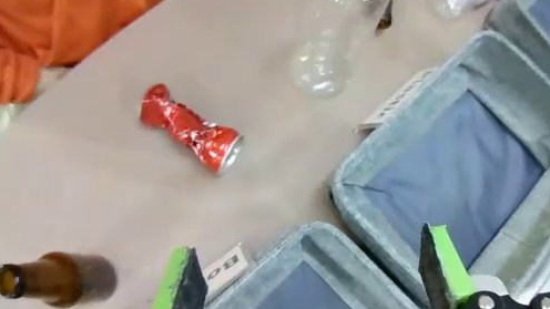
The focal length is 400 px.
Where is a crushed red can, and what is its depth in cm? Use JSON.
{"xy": [216, 145], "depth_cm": 41.9}
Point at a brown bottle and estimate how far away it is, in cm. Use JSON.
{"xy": [63, 279], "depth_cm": 29.8}
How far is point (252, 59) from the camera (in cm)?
50.4
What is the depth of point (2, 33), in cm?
42.9
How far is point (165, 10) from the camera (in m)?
0.518
